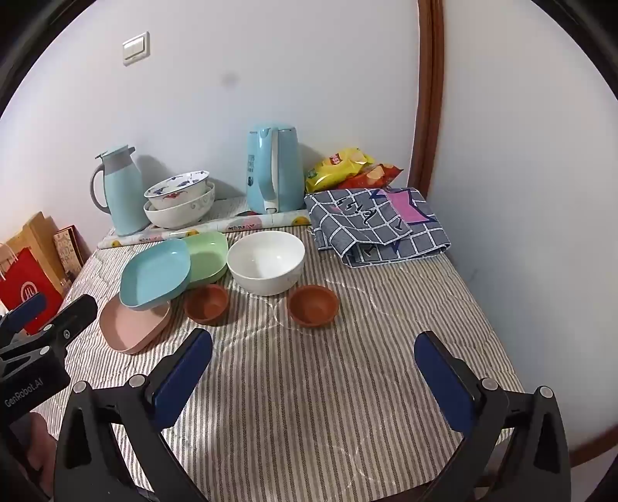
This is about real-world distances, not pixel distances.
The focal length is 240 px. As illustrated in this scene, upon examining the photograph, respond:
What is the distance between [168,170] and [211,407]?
24.71 inches

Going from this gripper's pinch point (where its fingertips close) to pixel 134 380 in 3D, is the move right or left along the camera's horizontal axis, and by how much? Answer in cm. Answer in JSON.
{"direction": "left", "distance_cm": 6.5}

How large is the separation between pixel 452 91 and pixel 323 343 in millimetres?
664

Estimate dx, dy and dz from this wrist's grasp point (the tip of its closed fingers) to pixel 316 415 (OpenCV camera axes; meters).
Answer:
(0.002, 0.138, 0.104)

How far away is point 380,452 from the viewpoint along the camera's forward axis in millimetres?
194

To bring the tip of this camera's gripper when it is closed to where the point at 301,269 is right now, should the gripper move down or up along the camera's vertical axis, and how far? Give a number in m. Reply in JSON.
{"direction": "up", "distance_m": 0.027}

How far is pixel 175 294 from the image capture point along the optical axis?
1.001 ft

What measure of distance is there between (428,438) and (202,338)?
273 millimetres

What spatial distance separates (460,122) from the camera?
0.43 metres

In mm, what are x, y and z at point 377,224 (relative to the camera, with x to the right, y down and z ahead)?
(128, -78, 460)

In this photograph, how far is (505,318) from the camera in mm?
380

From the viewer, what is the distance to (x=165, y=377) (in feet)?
0.22

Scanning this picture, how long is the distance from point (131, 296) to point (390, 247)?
481 millimetres

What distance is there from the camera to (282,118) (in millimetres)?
538

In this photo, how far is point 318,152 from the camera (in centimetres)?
61.2

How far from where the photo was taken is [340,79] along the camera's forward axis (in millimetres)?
483

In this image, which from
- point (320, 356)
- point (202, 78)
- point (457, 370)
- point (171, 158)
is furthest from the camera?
point (171, 158)

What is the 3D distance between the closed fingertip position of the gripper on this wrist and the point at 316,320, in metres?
0.21

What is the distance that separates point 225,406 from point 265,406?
0.162 ft

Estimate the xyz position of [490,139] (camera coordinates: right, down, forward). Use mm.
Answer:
(382, -268, 355)

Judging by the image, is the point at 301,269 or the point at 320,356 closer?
the point at 320,356

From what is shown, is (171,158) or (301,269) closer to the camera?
(301,269)

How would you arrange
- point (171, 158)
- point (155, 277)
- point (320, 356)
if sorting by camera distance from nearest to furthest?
point (320, 356)
point (155, 277)
point (171, 158)

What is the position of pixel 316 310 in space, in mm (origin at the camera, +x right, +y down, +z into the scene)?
(3, 69, 344)

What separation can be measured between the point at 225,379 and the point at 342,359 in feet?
0.50

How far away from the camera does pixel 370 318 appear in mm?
337
